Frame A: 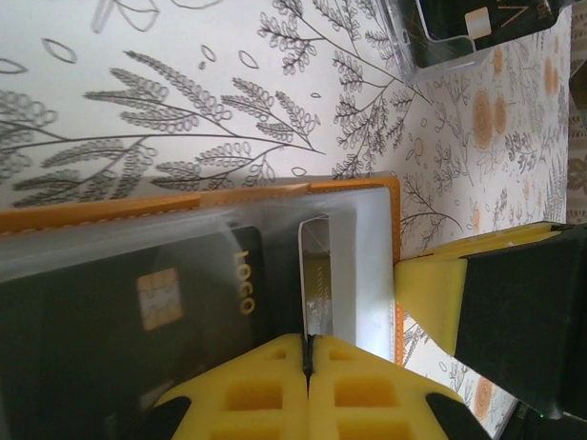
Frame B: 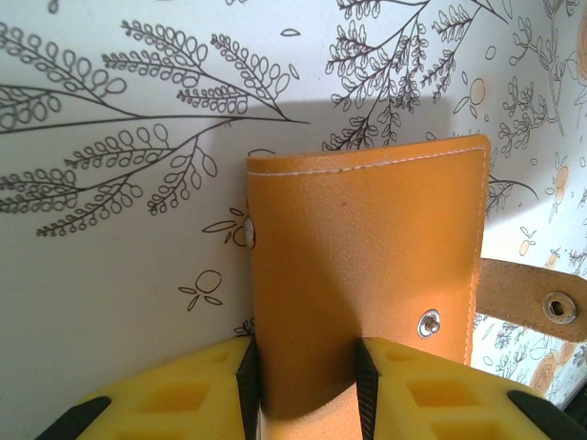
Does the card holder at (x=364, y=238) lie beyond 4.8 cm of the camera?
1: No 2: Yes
2: Yes
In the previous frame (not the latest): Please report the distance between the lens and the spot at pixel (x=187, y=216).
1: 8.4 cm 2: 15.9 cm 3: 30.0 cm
1: 8.4 cm
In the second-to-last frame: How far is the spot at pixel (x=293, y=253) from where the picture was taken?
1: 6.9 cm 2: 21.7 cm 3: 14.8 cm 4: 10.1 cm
4: 10.1 cm
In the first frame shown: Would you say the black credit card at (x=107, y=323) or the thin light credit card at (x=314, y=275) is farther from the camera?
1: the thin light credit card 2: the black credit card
1: the thin light credit card
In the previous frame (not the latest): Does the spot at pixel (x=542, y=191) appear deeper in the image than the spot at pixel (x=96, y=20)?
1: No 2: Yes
2: Yes
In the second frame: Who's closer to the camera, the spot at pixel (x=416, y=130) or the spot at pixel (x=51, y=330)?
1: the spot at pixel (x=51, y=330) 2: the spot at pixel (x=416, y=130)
1: the spot at pixel (x=51, y=330)
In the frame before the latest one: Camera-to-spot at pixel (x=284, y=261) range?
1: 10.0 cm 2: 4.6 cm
1: 10.0 cm
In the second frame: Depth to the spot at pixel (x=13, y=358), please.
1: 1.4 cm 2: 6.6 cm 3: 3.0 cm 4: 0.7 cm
2: 6.6 cm
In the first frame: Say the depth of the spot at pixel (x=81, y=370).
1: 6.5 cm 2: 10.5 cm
1: 6.5 cm
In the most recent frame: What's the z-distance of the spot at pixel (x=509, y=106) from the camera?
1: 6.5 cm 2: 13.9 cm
2: 13.9 cm
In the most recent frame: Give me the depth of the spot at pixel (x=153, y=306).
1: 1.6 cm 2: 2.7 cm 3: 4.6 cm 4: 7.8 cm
4: 7.8 cm
